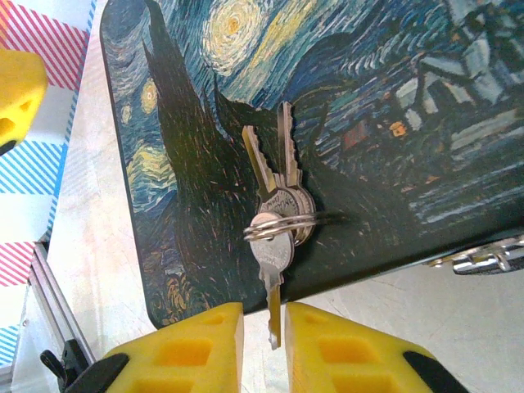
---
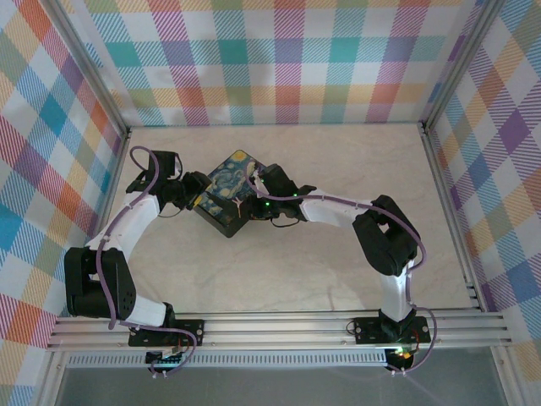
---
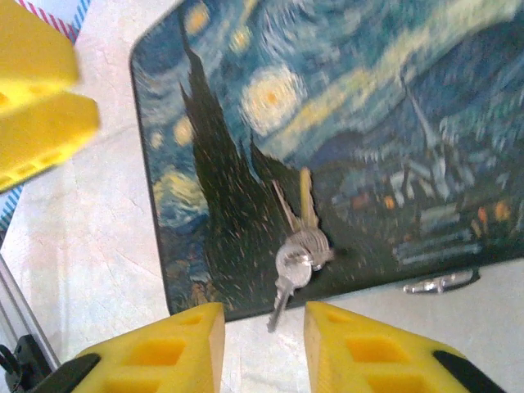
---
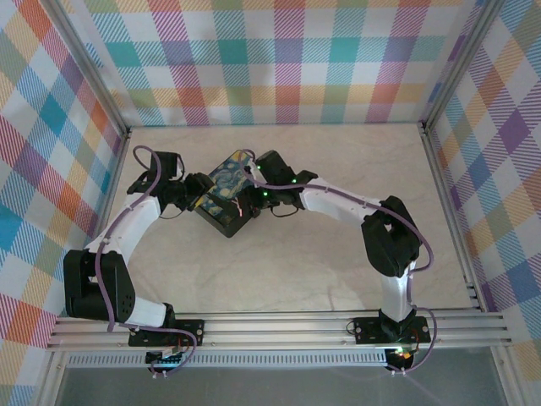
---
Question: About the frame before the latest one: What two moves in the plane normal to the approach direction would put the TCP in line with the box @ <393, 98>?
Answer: Right: 4.8 cm, then up: 5.3 cm.

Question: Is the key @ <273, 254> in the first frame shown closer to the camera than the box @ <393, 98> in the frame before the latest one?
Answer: Yes.

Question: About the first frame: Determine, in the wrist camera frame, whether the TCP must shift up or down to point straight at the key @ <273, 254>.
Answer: Up.

